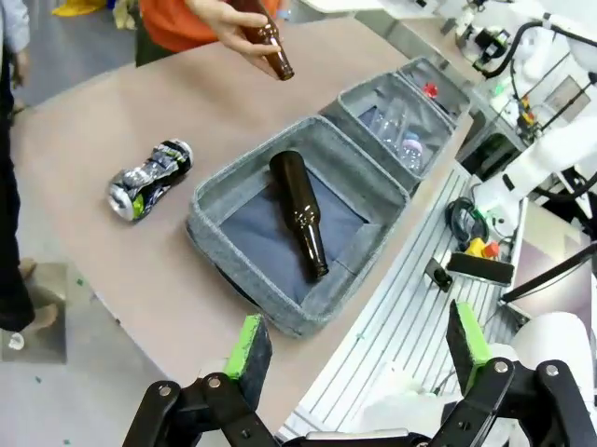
Give me the range from the camera to pixel x=154, y=82. Give it in inches. Roughly is fine. Number only.
=> 22
How far does the camera sit from pixel x=383, y=368? Give it in inches. Roughly is fine. Number only.
=> 24
How far away from the viewer does pixel x=75, y=215 sit? Give it in inches. Roughly is fine. Number only.
=> 15
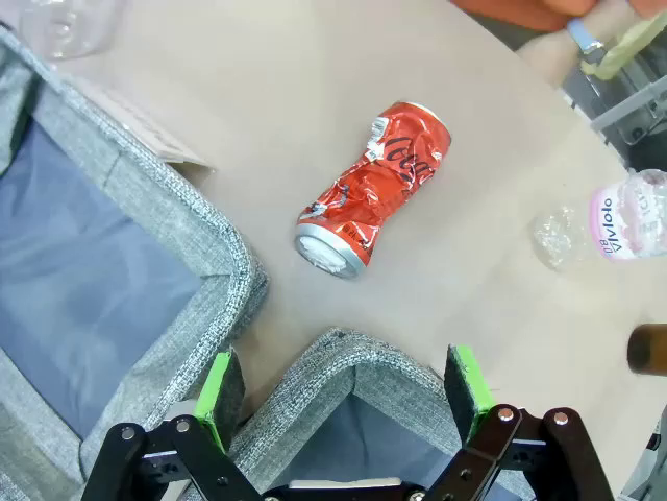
Give me the range from the camera to pixel x=216, y=253. Give it in inches. Roughly is fine. Number only.
=> 8
How far does the camera sit from pixel x=227, y=41? Give it in inches. Roughly is fine. Number only.
=> 11
How far away from the viewer does pixel x=354, y=206 sit? Give it in inches. Roughly is fine. Number only.
=> 9
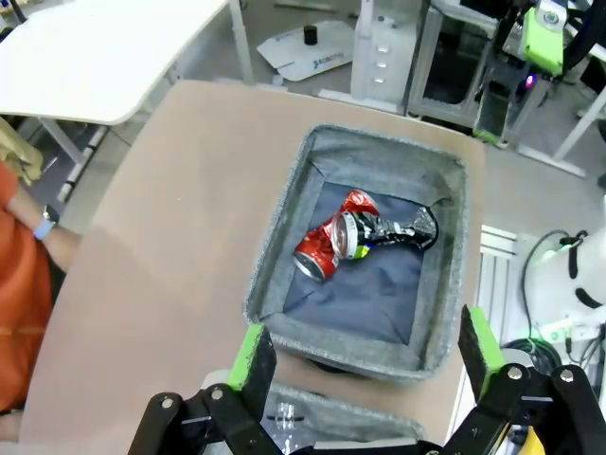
Give me the range from the camera to pixel x=362, y=160. Give it in inches. Roughly is fine. Number only.
=> 19
How far does the camera sit from pixel x=556, y=121? Give it in inches. Roughly is fine. Number only.
=> 53
How far away from the viewer does pixel x=48, y=12 sit? Give it in inches. Roughly is fine. Number only.
=> 45
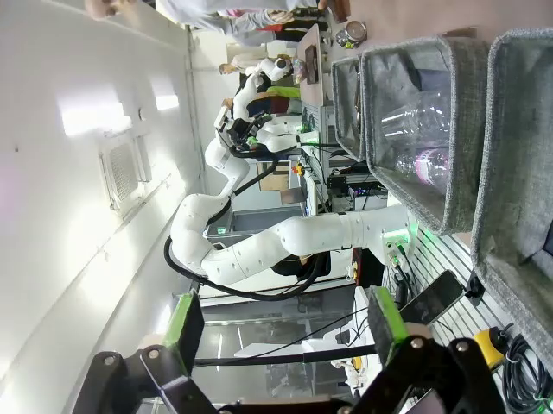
Give me the range from the camera to pixel x=232, y=376. Give it in inches. Roughly is fine. Number only.
=> 120
How far does the camera sit from pixel x=424, y=191? Give it in inches. Roughly is fine. Number only.
=> 17
How far away from the viewer does pixel x=35, y=198 sit? Give it in inches. Roughly is fine. Number only.
=> 60
